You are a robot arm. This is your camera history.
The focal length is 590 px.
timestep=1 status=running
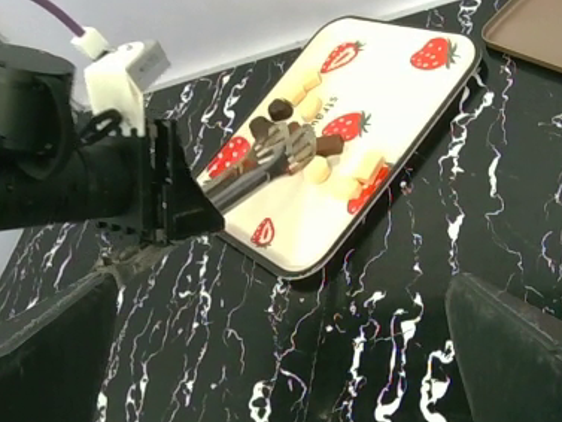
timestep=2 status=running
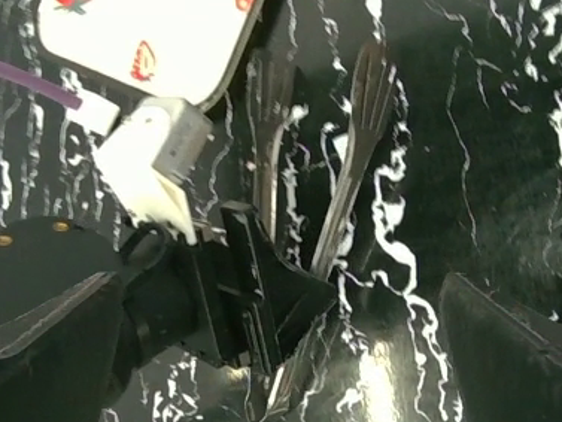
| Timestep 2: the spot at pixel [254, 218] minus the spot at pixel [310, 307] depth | -5.8 cm |
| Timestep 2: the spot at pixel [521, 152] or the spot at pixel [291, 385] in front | The spot at pixel [521, 152] |
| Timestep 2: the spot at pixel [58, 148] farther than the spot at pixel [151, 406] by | 9.0 cm |
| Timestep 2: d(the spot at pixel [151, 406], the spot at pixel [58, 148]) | 26.9 cm |
